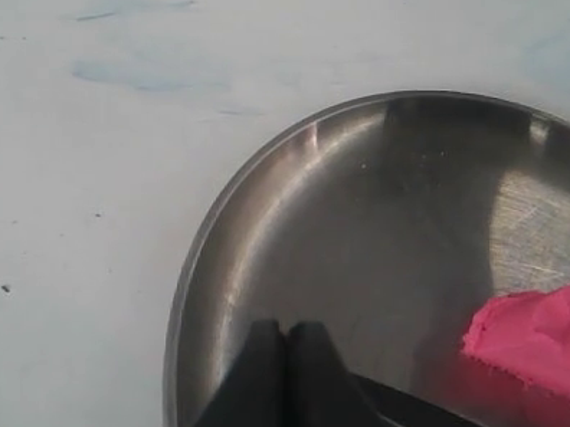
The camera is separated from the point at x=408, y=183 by 29.8 cm.
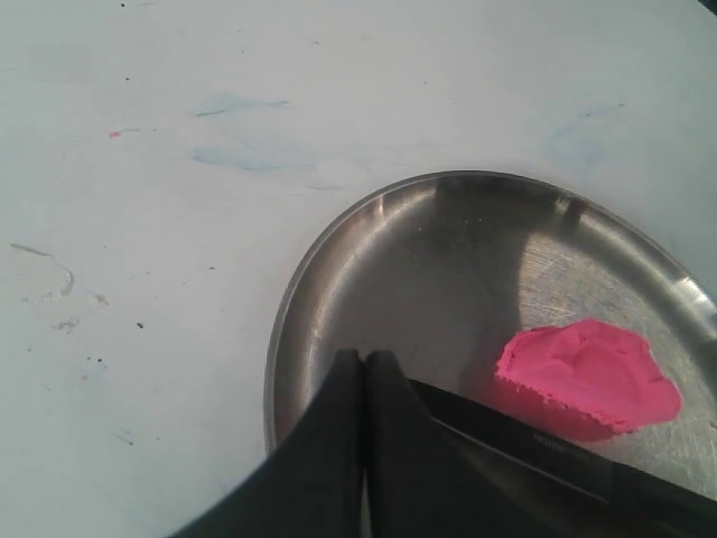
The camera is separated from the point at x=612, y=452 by 25.2 cm.
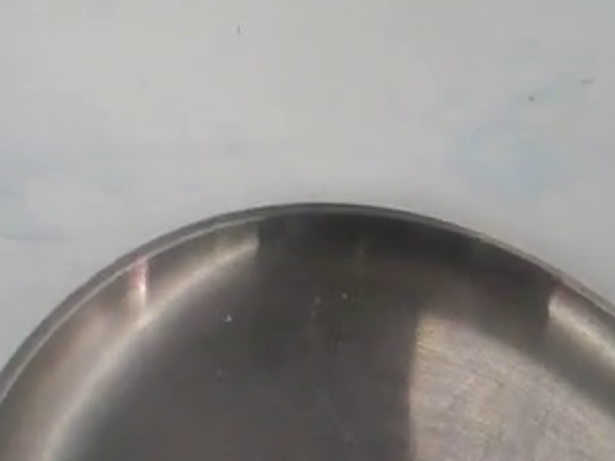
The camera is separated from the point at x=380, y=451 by 27.1 cm.
